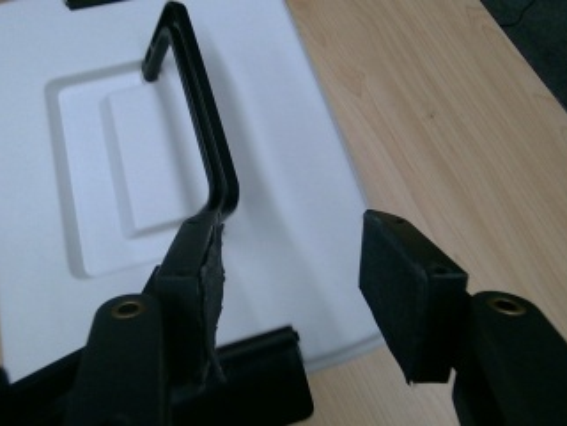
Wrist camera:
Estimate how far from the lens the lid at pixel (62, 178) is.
0.184 metres
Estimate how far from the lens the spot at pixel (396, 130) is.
0.371 metres
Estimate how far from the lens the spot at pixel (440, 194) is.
0.351 metres
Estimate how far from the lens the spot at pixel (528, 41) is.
1.313 metres
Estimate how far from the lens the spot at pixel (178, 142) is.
0.196 metres
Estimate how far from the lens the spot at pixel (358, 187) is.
0.191 metres
